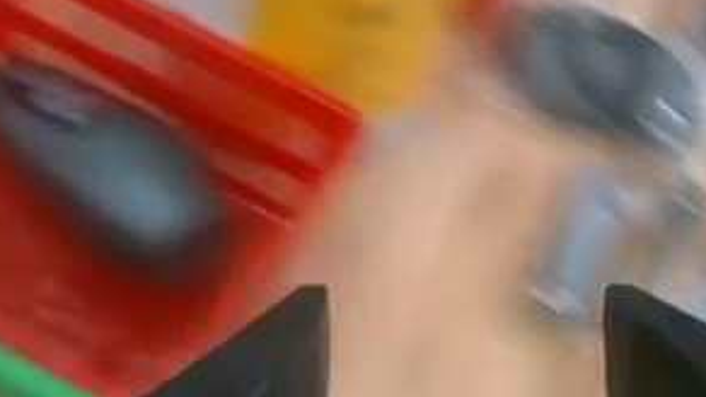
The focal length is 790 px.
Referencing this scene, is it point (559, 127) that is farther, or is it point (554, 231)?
point (559, 127)

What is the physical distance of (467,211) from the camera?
29.8 cm

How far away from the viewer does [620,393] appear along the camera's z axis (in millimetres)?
96

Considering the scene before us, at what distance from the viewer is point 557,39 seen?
1.148 feet

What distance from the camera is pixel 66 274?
25.3cm

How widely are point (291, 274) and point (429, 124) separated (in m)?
0.09

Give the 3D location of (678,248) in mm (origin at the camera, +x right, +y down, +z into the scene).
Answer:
(130, 20, 304)

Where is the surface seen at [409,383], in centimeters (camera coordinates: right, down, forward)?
(1.9, 6.0, 25.4)

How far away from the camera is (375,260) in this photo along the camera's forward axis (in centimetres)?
27.9

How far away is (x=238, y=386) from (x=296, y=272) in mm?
196

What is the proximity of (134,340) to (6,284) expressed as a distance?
4.4cm

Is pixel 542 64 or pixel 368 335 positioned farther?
pixel 542 64

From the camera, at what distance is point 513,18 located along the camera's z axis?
369 mm

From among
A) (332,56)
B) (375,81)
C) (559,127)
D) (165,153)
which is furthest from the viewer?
(559,127)

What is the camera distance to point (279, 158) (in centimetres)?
26.3

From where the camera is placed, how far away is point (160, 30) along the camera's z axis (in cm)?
25.1

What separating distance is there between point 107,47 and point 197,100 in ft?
0.12

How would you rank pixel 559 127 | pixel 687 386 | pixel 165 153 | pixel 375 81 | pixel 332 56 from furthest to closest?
pixel 559 127, pixel 375 81, pixel 332 56, pixel 165 153, pixel 687 386

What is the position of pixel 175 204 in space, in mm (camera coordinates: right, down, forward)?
(-51, 2, 231)

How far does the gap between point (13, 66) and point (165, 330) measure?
10.1cm

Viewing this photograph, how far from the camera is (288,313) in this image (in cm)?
9.5

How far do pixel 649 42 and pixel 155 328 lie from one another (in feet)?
0.87
